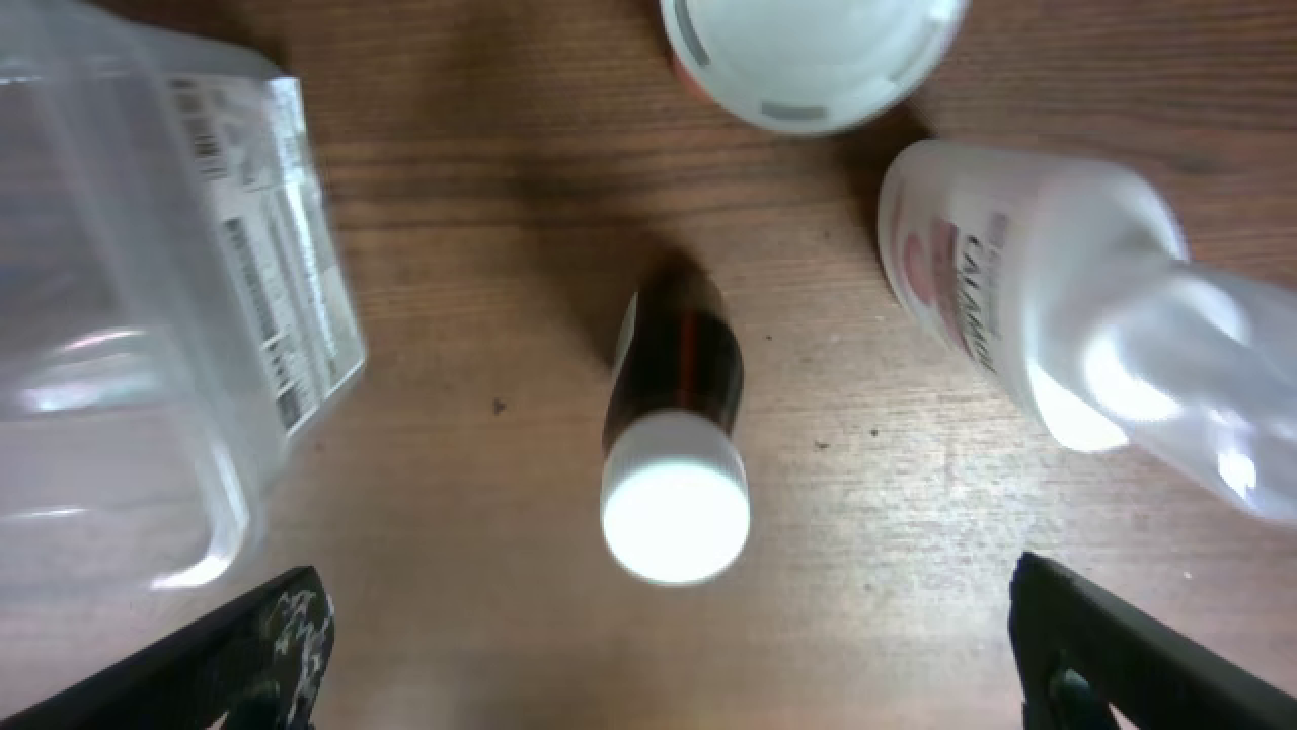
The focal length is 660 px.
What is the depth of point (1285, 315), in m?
0.098
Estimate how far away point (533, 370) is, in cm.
23.5
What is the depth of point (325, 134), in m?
0.207
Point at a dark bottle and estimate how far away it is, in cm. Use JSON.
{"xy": [677, 518], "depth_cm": 12.5}
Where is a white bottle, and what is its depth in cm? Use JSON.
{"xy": [1137, 345], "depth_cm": 10.7}
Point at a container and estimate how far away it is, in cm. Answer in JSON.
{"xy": [183, 345], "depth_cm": 13.4}
